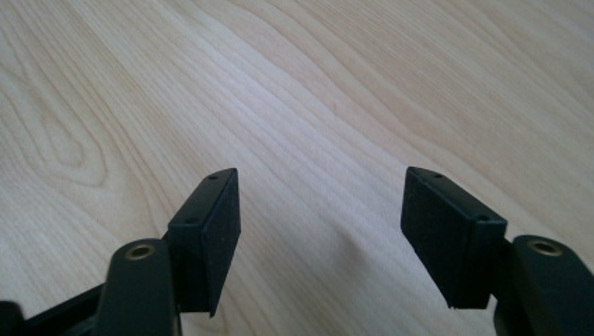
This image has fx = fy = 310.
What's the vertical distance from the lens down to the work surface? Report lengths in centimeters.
Roughly 12.7cm
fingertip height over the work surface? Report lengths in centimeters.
Roughly 2.3cm
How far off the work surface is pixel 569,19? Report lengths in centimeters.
Roughly 0.0cm
